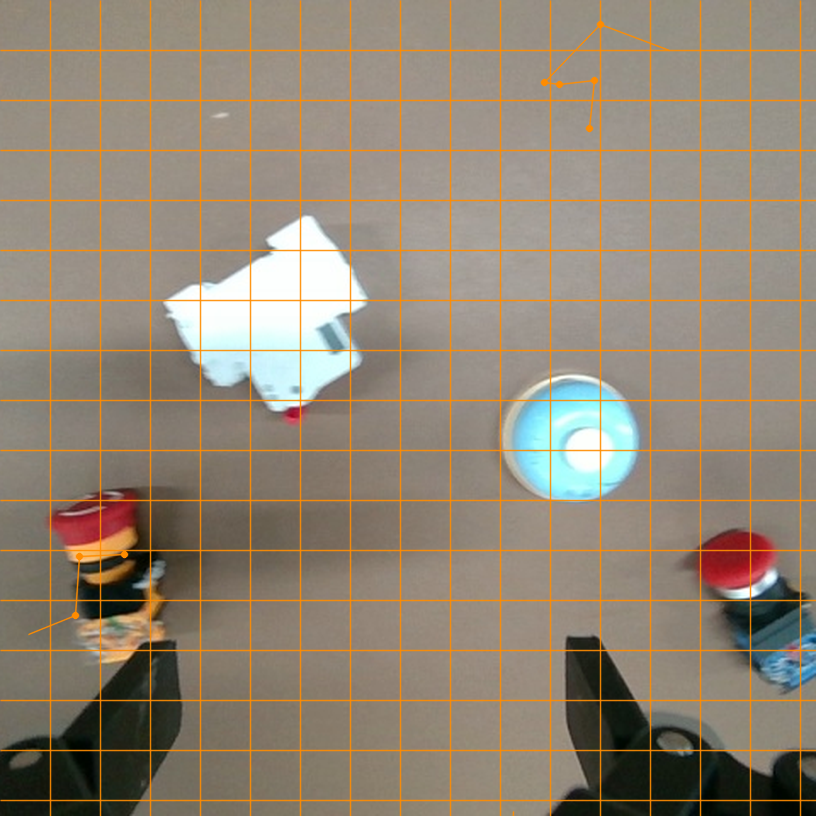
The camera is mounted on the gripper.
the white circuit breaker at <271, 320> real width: 8 centimeters
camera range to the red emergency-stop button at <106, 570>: 30 centimeters
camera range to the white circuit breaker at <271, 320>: 28 centimeters
